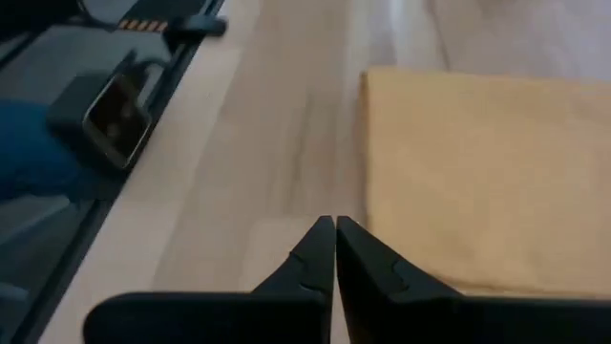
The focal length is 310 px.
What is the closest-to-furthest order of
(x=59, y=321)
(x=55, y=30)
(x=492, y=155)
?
(x=59, y=321)
(x=492, y=155)
(x=55, y=30)

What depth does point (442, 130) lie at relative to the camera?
0.224 metres

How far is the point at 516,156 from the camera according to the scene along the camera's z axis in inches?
8.27

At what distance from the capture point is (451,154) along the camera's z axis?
0.212m

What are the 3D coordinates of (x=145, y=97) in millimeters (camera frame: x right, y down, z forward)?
(-129, -61, 247)

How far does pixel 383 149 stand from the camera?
0.215 m

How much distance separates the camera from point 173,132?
22.7 cm

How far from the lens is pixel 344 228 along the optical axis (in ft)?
0.299

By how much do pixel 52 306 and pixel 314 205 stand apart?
150 millimetres

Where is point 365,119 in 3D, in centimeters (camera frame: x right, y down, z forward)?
(4.4, -4.0, 23.1)

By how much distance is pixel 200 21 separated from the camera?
300 millimetres

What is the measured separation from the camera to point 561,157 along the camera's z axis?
209 millimetres

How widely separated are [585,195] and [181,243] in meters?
0.249

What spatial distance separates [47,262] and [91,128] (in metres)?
0.080

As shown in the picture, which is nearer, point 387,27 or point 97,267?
point 97,267

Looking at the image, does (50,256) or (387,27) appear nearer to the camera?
(50,256)

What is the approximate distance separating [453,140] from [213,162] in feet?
0.554
